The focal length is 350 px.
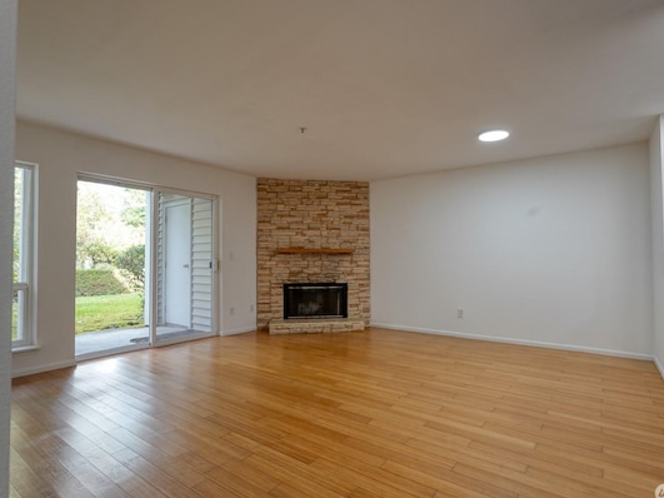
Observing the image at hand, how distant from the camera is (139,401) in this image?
286 centimetres

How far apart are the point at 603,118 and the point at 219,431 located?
4.06m

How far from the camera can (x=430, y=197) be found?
5273mm

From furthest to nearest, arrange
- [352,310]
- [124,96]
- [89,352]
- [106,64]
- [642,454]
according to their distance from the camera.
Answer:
[352,310], [89,352], [124,96], [106,64], [642,454]

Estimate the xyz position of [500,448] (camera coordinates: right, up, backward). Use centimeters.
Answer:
(100, -117, -203)

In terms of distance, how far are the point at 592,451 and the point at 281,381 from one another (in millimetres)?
2339

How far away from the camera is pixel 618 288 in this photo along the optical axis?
3.84 m

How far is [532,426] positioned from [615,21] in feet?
8.04

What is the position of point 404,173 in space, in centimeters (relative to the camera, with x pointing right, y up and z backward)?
(112, 116, -531)

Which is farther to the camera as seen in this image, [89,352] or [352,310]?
[352,310]

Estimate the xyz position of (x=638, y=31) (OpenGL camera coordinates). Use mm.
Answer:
(1716, 1215, -1884)

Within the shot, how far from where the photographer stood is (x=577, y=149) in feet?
13.2

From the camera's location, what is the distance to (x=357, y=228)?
5.90m

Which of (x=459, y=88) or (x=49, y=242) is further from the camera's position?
(x=49, y=242)

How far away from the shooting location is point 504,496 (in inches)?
64.1

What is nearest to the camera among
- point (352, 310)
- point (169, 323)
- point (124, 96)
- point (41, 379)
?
point (124, 96)

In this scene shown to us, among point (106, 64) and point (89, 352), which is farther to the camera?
point (89, 352)

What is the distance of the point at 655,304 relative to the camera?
11.2 feet

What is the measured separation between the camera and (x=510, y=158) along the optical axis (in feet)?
14.5

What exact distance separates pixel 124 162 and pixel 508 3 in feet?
13.6

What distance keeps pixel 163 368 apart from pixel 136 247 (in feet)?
5.35

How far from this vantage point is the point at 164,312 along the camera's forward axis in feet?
15.8

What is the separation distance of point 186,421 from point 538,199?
14.7 ft
